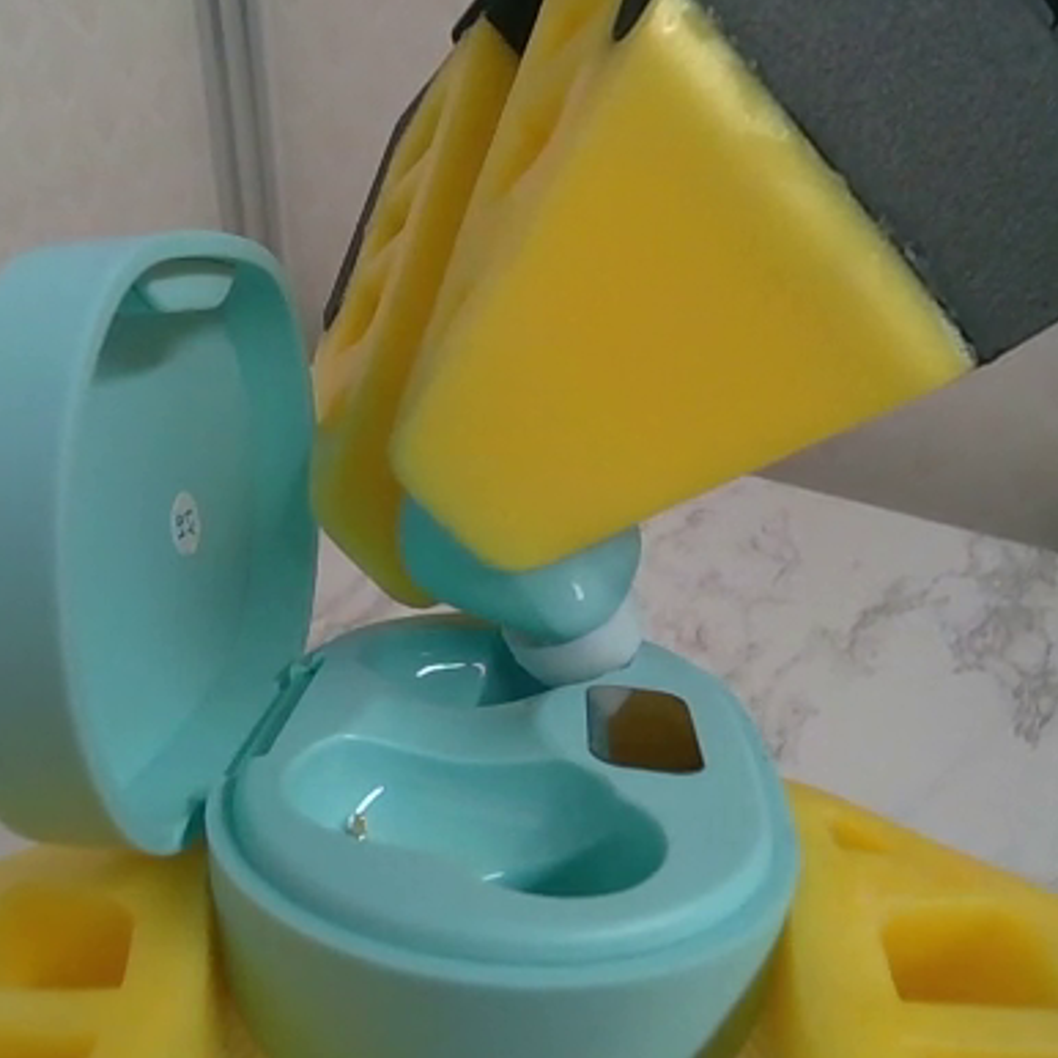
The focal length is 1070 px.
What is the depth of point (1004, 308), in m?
0.076
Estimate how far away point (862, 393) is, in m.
0.074
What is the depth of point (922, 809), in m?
0.491
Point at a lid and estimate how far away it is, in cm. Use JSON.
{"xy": [119, 549], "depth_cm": 7.4}
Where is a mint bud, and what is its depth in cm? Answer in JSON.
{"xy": [546, 598], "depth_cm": 8.4}
